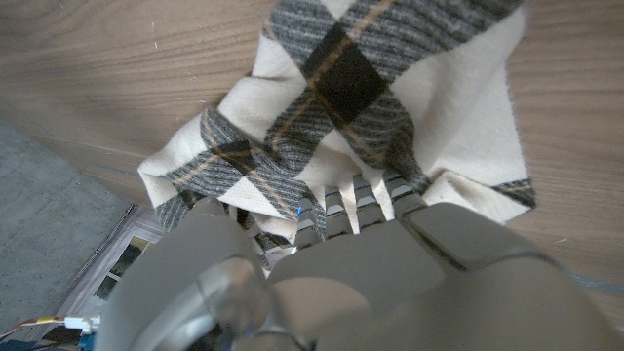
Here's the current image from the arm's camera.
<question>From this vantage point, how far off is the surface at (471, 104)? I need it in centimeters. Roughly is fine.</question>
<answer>11 centimeters</answer>
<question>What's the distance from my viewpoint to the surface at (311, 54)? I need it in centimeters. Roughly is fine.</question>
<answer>12 centimeters</answer>
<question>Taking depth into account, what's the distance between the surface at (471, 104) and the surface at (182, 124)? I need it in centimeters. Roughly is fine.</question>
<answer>26 centimeters</answer>
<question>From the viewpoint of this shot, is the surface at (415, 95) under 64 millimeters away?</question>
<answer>no</answer>
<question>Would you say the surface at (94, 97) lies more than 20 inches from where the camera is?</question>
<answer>no</answer>
